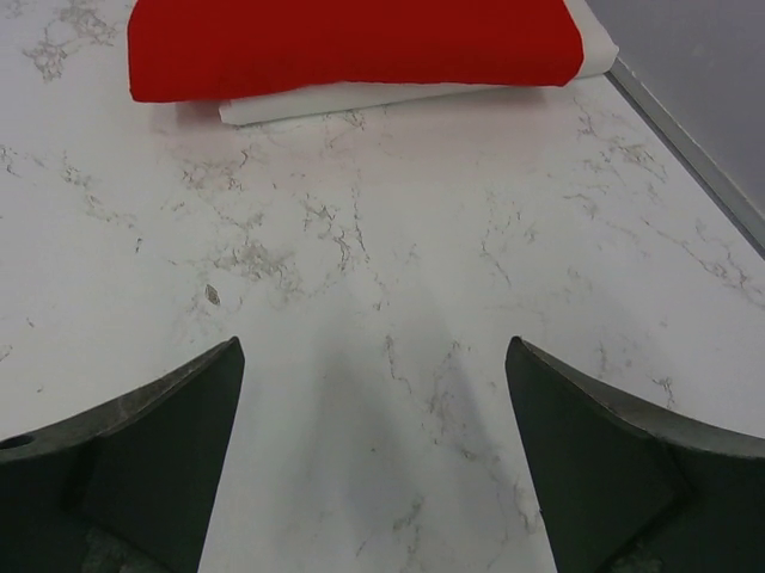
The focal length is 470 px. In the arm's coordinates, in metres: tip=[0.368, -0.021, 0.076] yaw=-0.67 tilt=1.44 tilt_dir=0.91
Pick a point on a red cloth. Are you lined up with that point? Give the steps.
Red cloth: pixel (193, 48)
Going straight down, the gripper lands at: (378, 414)
Gap right in the picture ≈ -0.099 m
Gap up in the picture ≈ 0.183 m
Picture right, in the arm's axes = (cos(yaw), sin(yaw)) = (cos(-0.67), sin(-0.67)) = (0.784, -0.621)
Picture up, in the arm's axes = (-sin(yaw), cos(yaw)) = (0.621, 0.784)
Move = gap right × picture right + gap up × picture up = -0.099 × (0.784, -0.621) + 0.183 × (0.621, 0.784) = (0.036, 0.205) m
New position = tip + move = (0.368, -0.021) + (0.036, 0.205) = (0.404, 0.184) m
Distance to move = √(0.036² + 0.205²) = 0.208 m
Lined up (within 0.02 m)? 0.208 ≥ 0.02, so no
